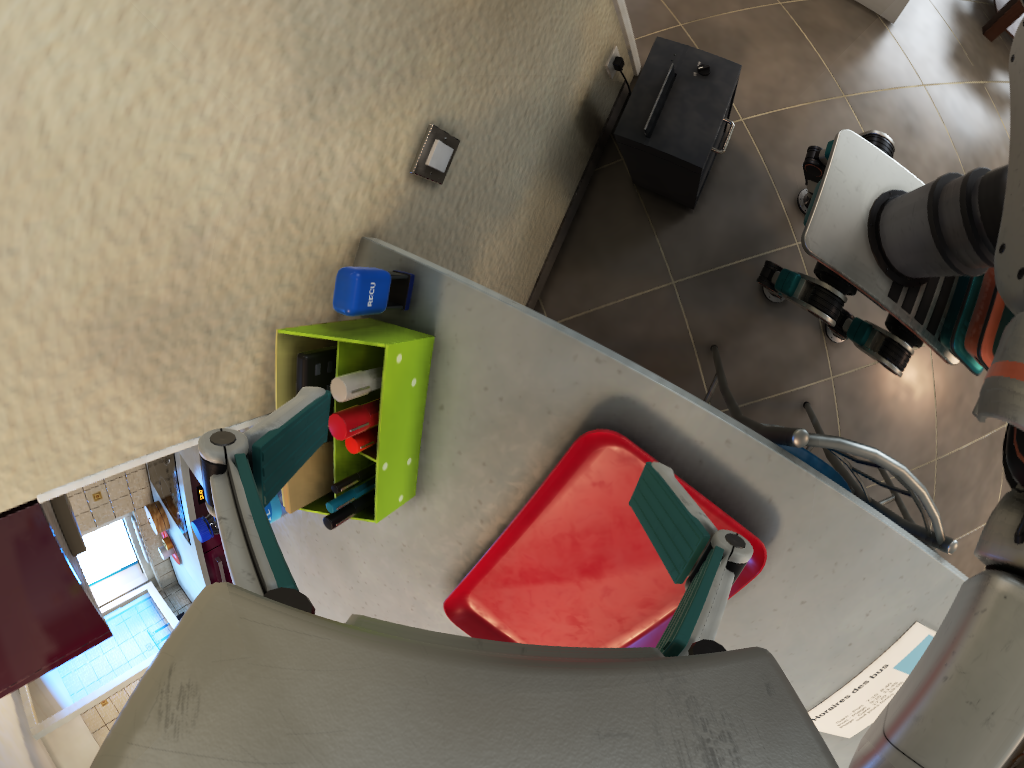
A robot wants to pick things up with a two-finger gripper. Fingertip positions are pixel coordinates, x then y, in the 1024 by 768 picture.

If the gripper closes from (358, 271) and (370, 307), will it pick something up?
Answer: No

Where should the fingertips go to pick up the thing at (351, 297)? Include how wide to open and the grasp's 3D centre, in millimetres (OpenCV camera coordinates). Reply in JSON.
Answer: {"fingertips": [[360, 319], [364, 262]], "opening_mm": 67, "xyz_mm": [-176, -109, 431]}

